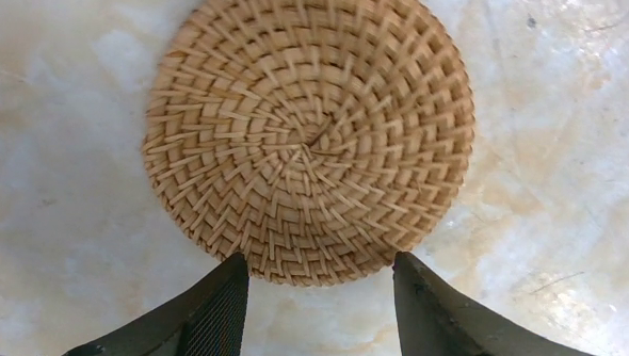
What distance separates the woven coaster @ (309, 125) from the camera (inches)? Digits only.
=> 5.4
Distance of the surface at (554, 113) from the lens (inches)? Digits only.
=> 5.7
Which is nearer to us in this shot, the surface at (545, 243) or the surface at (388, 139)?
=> surface at (388, 139)
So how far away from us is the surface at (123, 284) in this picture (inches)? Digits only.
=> 6.3
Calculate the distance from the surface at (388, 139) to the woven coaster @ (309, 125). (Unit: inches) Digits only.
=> 0.9
